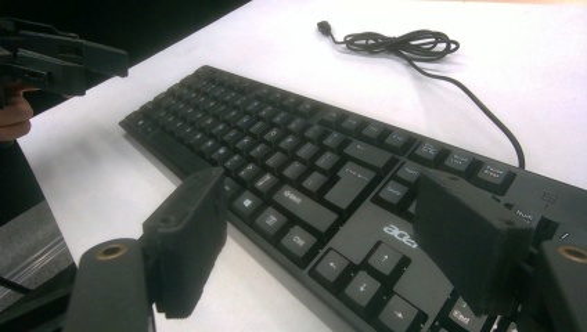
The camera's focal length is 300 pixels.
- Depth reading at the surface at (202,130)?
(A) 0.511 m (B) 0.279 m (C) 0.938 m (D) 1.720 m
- B
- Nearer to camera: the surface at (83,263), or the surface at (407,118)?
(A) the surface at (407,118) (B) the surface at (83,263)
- B
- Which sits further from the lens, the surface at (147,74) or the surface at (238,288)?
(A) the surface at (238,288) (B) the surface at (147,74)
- B
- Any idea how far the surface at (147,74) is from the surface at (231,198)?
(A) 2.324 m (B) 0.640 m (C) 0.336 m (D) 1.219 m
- C
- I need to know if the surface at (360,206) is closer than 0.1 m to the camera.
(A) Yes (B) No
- B
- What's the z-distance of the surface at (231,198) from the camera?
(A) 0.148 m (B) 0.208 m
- B
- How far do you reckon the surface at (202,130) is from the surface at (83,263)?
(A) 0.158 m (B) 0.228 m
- B
